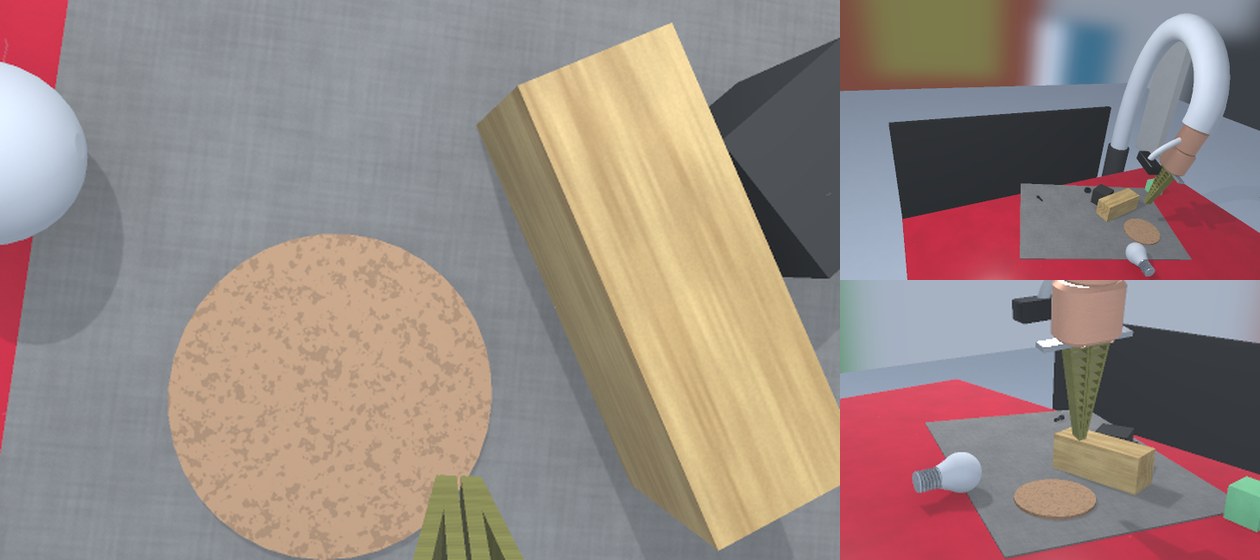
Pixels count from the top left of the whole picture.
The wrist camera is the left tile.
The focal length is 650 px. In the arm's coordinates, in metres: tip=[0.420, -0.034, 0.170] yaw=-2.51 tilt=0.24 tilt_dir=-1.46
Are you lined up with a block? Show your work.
Block: pixel (669, 289)
Going straight down, the gripper lands at: (410, 419)
Gap right in the image ≈ 0.059 m
Gap up in the image ≈ 0.044 m
Image right, in the arm's axes = (cos(yaw), sin(yaw)) = (cos(-2.51), sin(-2.51)) = (-0.807, -0.590)
Image up, in the arm's axes = (-sin(yaw), cos(yaw)) = (0.590, -0.807)
Move = gap right · image right + gap up · image up = 0.059 · (-0.807, -0.590) + 0.044 · (0.590, -0.807) = (-0.022, -0.070) m
Target = tip + move = (0.420, -0.034) + (-0.022, -0.070) = (0.398, -0.104) m
Length of the move = √((-0.022)² + (-0.070)²) = 0.073 m
Lined up (within 0.02 m)? 0.073 ≥ 0.02, so no
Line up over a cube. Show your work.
Cube: pixel (802, 157)
Going straight down, the gripper lands at: (410, 419)
Gap right in the image ≈ 0.097 m
Gap up in the image ≈ 0.080 m
Image right, in the arm's axes = (cos(yaw), sin(yaw)) = (cos(-2.51), sin(-2.51)) = (-0.807, -0.590)
Image up, in the arm's axes = (-sin(yaw), cos(yaw)) = (0.590, -0.807)
Move = gap right · image right + gap up · image up = 0.097 · (-0.807, -0.590) + 0.080 · (0.590, -0.807) = (-0.031, -0.122) m
Target = tip + move = (0.420, -0.034) + (-0.031, -0.122) = (0.389, -0.156) m
Length of the move = √((-0.031)² + (-0.122)²) = 0.126 m
Lined up already (within 0.02 m)? 0.126 ≥ 0.02, so no
